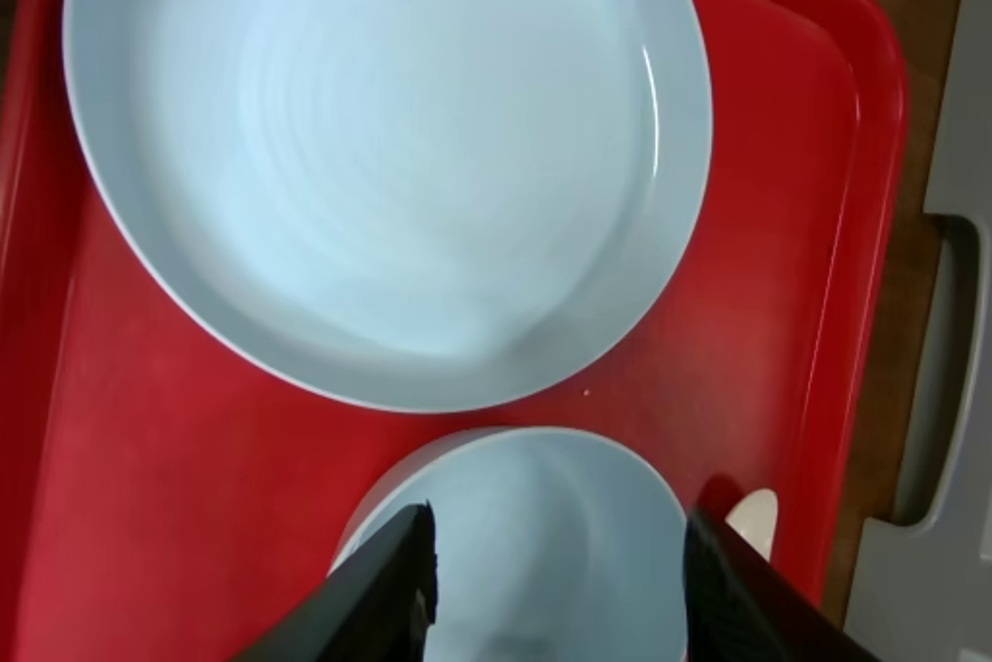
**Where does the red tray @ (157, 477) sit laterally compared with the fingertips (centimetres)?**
Just about 11.4 centimetres left.

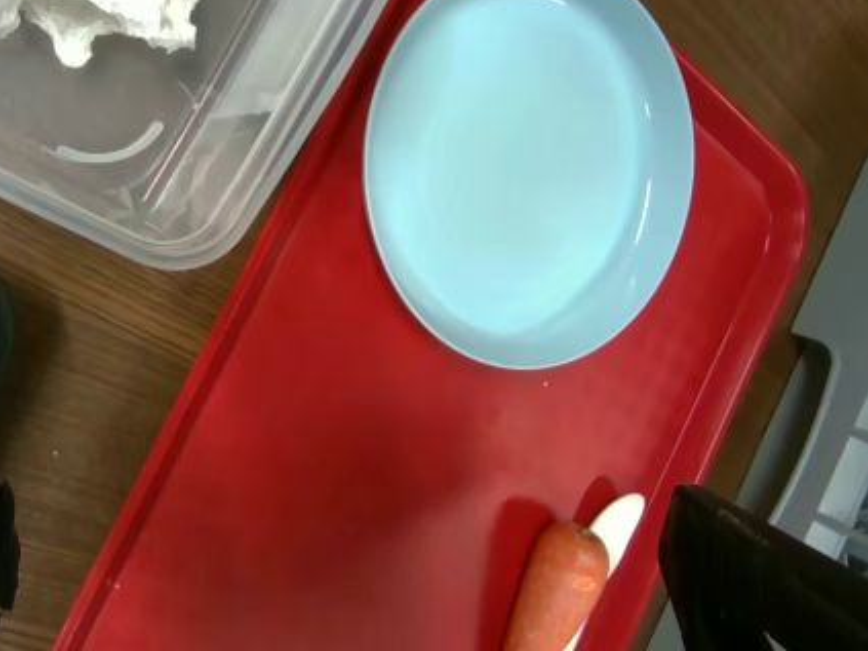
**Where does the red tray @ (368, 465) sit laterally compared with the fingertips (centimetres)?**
Just about 1.2 centimetres right.

